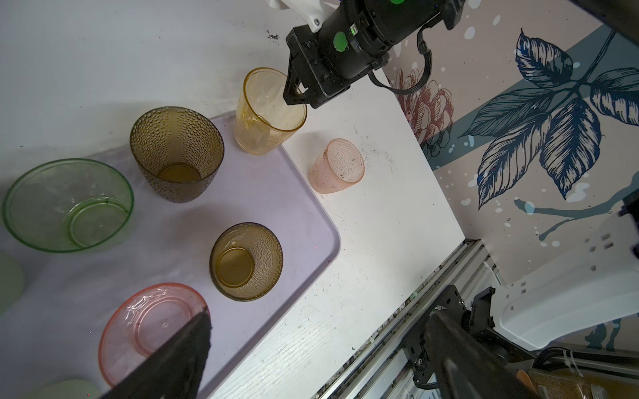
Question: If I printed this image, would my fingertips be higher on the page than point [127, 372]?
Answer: Yes.

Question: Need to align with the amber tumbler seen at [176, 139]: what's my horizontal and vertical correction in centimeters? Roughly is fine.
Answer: Left by 16 cm, up by 2 cm.

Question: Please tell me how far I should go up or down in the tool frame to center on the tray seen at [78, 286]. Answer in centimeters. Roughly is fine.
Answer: Down by 9 cm.

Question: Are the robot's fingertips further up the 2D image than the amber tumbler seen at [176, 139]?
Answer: No.

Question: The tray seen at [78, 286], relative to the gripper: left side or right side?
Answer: Left.

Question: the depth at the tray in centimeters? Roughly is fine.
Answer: About 22 cm.

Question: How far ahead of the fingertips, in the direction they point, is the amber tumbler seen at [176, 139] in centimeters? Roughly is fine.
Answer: About 20 cm.

